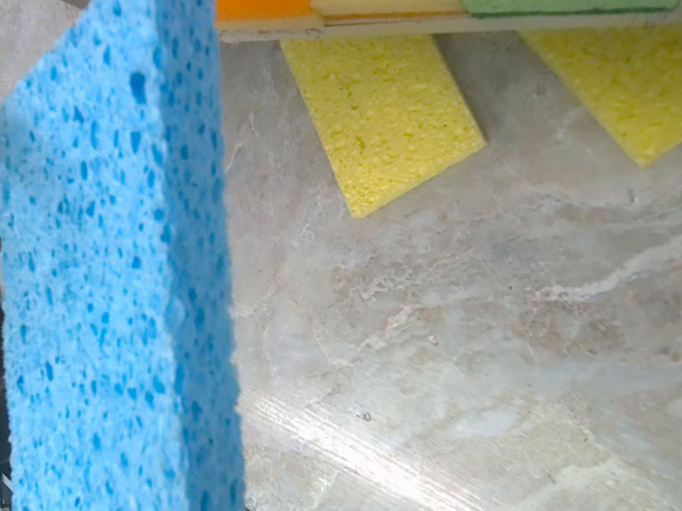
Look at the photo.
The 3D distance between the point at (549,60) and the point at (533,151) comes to 1.6 inches.
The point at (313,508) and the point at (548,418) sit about 5.9 inches from each other.
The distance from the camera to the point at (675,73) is 11.7 inches.
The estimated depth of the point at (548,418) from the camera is 12.6 inches.
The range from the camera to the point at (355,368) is 14.2 inches.
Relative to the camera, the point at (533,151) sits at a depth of 13.1 inches.
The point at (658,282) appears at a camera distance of 12.2 inches.
